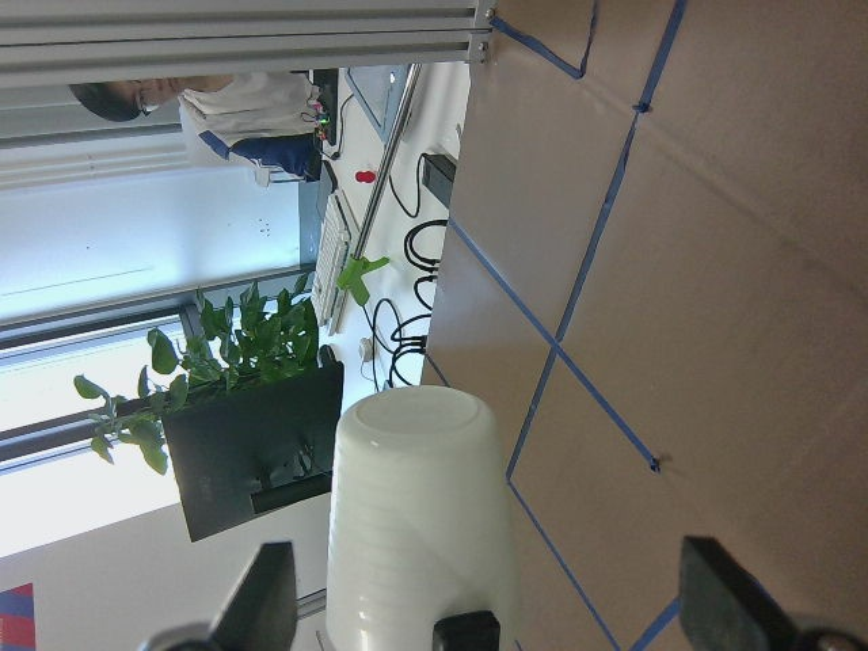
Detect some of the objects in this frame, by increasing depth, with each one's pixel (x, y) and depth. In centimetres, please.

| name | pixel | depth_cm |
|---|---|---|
| white plastic cup | [421, 533] | 20.0 |
| black box | [438, 172] | 88.1 |
| black cable | [429, 265] | 93.1 |
| black cable | [406, 345] | 105.1 |
| green clamp | [350, 278] | 114.0 |
| black monitor | [242, 456] | 115.9 |

